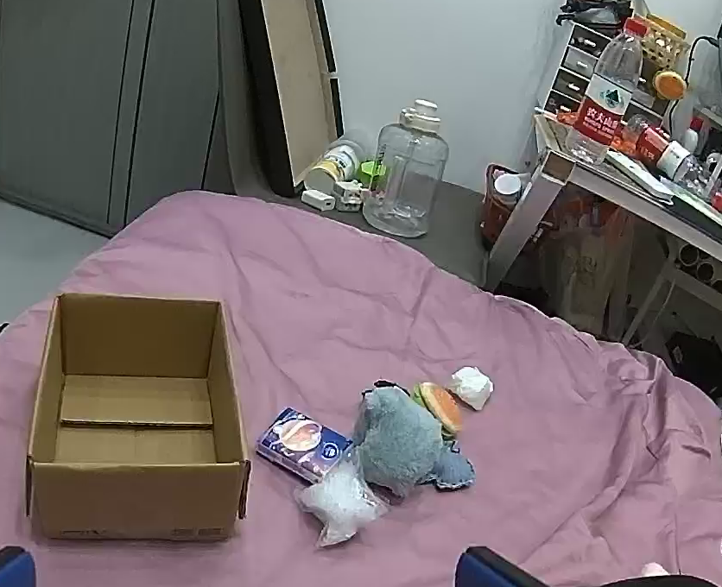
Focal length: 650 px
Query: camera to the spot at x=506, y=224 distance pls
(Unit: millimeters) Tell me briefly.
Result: 1064 mm.
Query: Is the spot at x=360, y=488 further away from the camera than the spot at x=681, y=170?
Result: No
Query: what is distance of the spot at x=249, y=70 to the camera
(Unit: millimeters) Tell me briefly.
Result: Estimated at 1028 mm.
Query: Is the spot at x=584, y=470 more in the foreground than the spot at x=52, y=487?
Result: No
